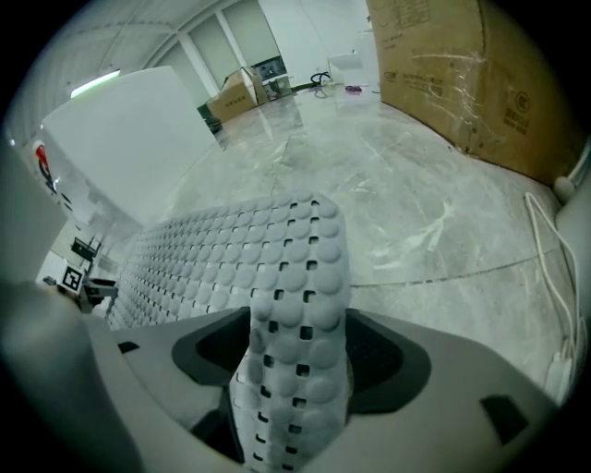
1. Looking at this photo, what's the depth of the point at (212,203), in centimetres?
about 25.1 centimetres
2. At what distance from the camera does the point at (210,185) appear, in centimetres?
about 30.9 centimetres
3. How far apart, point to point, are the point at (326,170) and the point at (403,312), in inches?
about 8.3 inches
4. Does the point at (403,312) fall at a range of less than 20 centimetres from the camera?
yes
